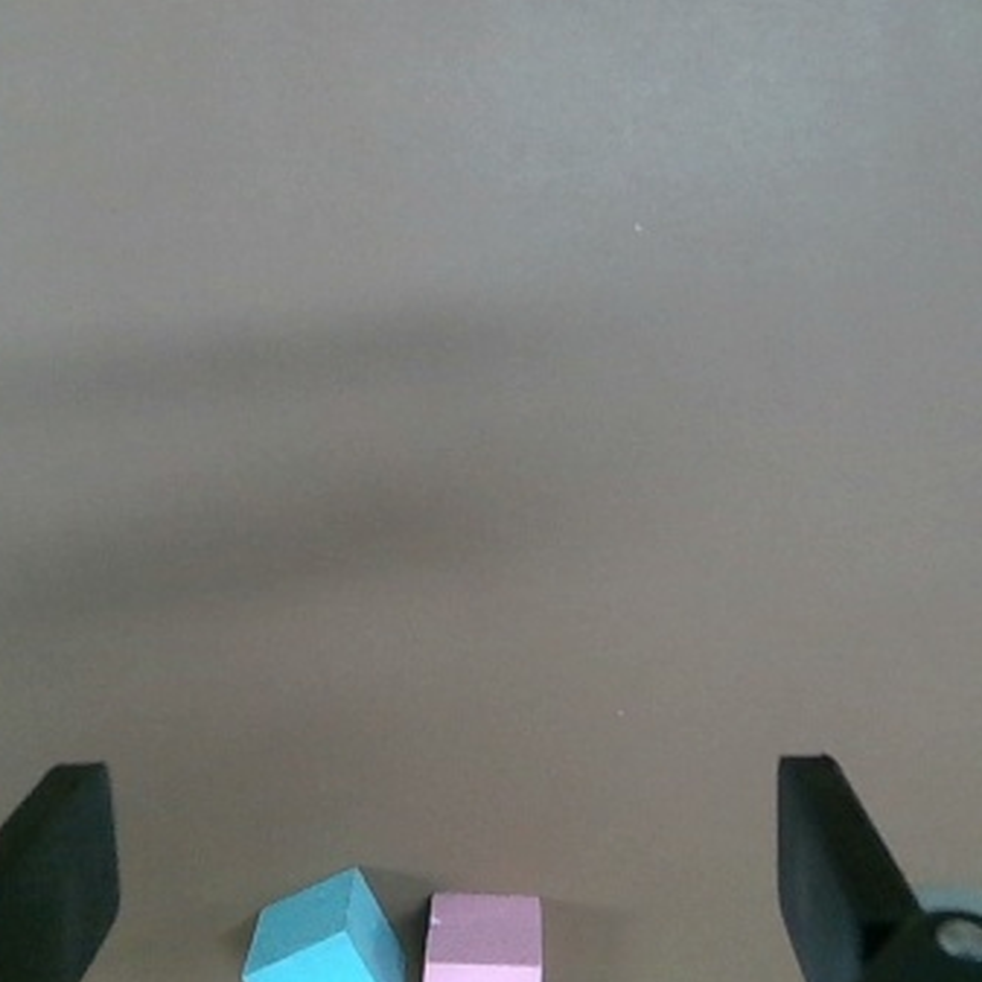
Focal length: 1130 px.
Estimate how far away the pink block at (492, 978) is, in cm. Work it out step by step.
Real span ≈ 5.7 cm
Edge pixels: (427, 974), (541, 981)
Span in the image = √((541 − 427)² + (981 − 974)²) = 114 px
Distance = focal length × real span ÷ span in the image = 1130 × 5.7 ÷ 114 = 56.5 cm
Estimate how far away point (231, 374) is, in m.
0.572
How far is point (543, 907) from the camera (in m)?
0.620
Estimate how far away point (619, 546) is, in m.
0.587
